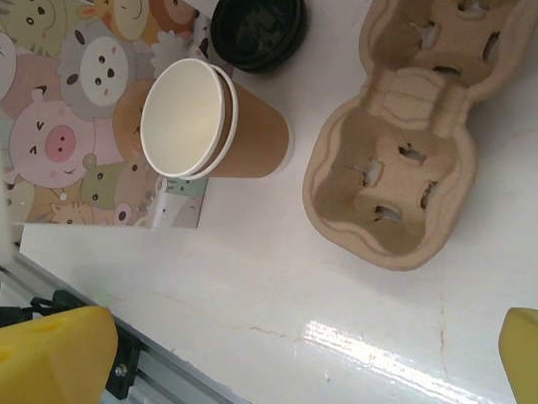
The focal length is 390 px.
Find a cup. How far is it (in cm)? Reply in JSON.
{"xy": [206, 127], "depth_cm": 26.8}
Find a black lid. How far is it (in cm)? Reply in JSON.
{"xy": [259, 24], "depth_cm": 36.3}
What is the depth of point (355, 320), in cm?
30.1
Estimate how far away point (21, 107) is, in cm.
24.8
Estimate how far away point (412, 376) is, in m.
0.273
